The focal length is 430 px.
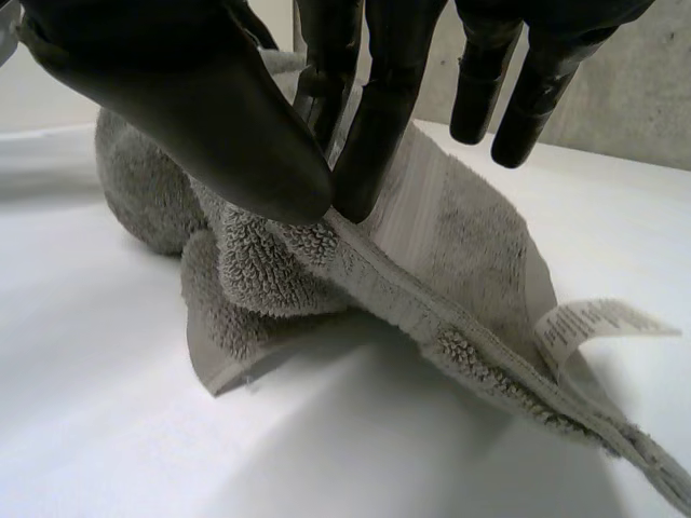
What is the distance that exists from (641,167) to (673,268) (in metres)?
0.289

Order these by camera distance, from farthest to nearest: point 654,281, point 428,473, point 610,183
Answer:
point 610,183
point 654,281
point 428,473

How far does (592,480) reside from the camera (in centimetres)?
15.9

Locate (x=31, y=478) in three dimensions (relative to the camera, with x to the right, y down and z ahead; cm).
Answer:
(-12.0, 8.6, 16.3)

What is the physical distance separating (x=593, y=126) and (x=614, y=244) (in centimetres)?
33.1

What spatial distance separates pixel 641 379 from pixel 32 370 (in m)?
0.306

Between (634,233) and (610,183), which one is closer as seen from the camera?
(634,233)

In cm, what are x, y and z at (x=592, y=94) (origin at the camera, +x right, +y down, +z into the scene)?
(35.1, -22.6, 59.0)

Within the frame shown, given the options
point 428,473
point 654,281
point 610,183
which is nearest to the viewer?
point 428,473

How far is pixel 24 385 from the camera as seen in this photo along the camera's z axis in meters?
0.204

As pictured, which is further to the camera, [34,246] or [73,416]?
[34,246]

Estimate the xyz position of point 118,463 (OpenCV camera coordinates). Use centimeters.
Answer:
(-8.9, 8.3, 16.8)

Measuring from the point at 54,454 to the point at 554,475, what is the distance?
199 millimetres

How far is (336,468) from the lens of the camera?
16.4 centimetres

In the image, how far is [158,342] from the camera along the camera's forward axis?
0.747 feet

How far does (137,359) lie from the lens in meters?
0.217

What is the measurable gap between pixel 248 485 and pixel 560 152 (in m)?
0.611

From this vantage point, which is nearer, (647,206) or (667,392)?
(667,392)

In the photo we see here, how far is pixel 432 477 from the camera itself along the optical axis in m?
0.161

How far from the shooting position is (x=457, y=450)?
0.557 ft

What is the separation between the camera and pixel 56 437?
0.178 meters

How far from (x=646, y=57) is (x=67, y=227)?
0.682 meters

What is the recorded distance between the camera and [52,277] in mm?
283
